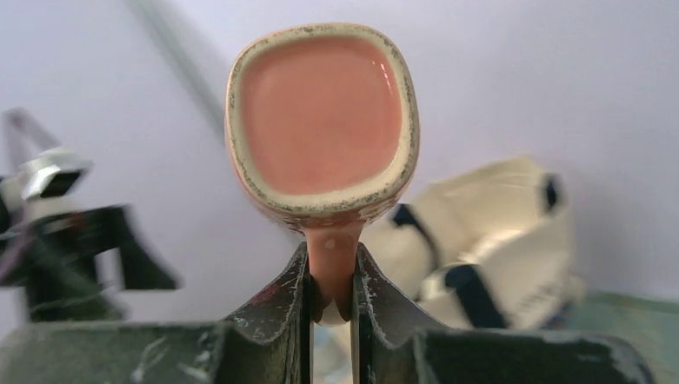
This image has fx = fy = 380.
the spot at <654, 126> depth (mm) ... 410
the spot at <440, 93> distance from viewpoint (mm) ... 546
true distance the spot at <101, 168> to the spot at <327, 296> (mm) ... 773
deeper object, the spot at <101, 168> vs the spot at <327, 296> ... spot at <101, 168>
